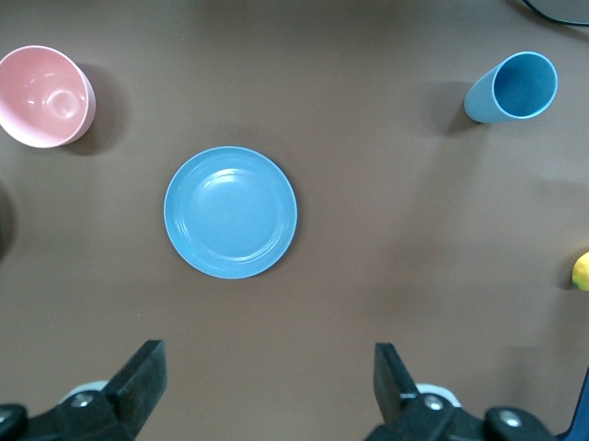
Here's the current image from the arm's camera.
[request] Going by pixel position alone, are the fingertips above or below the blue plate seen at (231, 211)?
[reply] Below.
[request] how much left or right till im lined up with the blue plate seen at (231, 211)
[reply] Left 8.6 centimeters.
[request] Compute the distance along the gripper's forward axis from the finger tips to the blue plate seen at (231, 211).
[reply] 39.3 centimeters.
